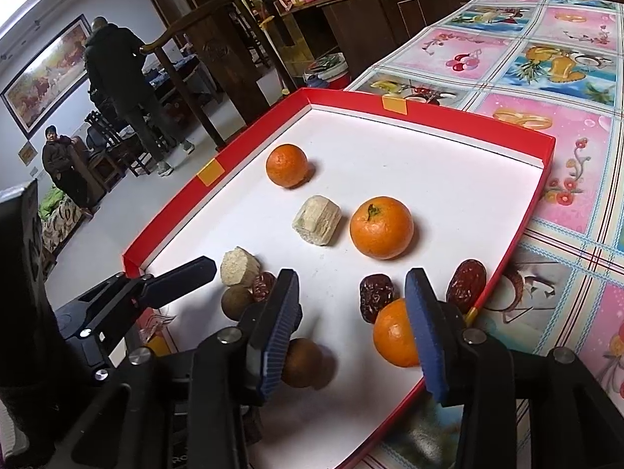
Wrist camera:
### To get the date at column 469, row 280 more centred, should the arm rotate the camera a bit left?
no

### In a horizontally flipped, selfie-style version of this photo, is the date on the left or right?
left

